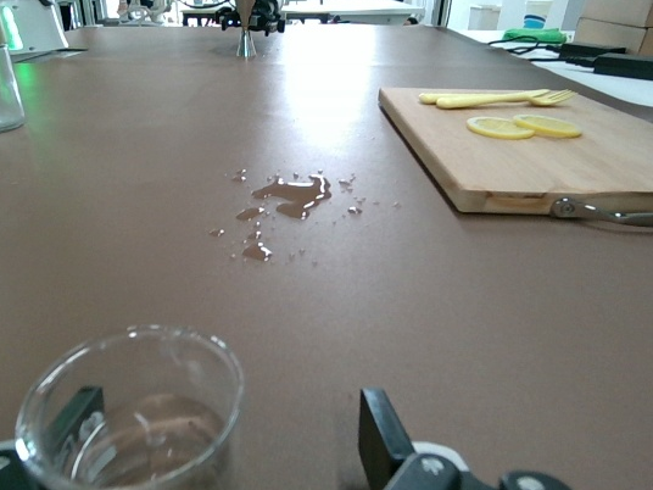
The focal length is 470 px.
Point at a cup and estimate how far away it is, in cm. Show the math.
Pixel: (129, 433)
Edges: (17, 422), (236, 422)
Apparent size = 236 − 17 = 219 px
Actual size ≈ 7.8 cm
Depth = focal length × actual size / apparent size = 470 × 7.8 / 219 = 16.7 cm
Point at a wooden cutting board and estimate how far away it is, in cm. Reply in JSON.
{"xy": [602, 168], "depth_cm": 34.3}
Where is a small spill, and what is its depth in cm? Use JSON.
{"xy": [256, 251], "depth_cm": 27.6}
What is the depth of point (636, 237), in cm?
28.9
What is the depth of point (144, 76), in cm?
77.9
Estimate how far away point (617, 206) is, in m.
0.306
